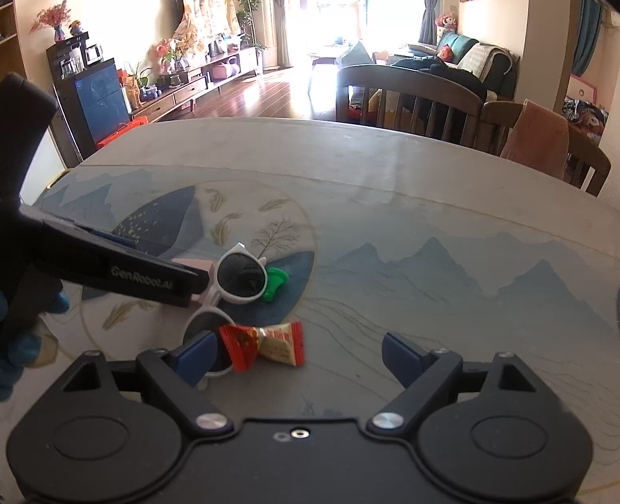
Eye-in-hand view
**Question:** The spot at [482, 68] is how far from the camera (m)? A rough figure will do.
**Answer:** That's 1.3 m.

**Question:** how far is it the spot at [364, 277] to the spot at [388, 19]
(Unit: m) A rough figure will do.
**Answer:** Approximately 4.7 m.

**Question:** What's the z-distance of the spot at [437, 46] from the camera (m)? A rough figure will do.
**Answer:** It's 3.1 m away.

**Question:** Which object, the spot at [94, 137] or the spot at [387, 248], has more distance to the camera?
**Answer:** The spot at [94, 137], it's more distant.

